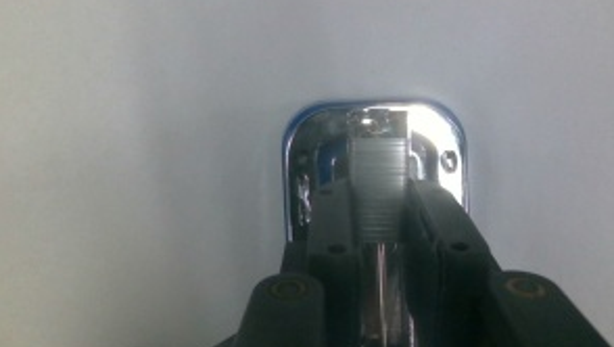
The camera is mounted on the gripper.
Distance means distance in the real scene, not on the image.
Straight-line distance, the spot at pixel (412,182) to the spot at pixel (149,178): 9.5 centimetres.
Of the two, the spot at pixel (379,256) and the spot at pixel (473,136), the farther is the spot at pixel (473,136).
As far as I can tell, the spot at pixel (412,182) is 10.0 centimetres from the camera.
